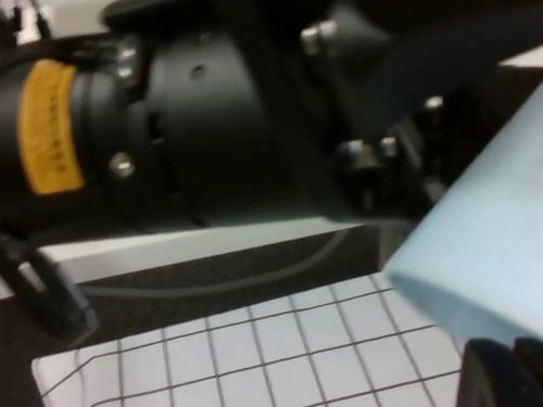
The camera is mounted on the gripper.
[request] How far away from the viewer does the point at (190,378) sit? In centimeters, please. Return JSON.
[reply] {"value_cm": 55.6}
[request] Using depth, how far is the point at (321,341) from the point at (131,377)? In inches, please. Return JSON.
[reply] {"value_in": 6.6}
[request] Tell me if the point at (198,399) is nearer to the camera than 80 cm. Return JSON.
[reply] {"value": true}
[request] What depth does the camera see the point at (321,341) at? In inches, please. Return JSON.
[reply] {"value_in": 22.7}
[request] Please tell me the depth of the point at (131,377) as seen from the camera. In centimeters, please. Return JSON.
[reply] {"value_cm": 56.0}
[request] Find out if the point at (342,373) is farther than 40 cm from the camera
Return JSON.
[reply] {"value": true}
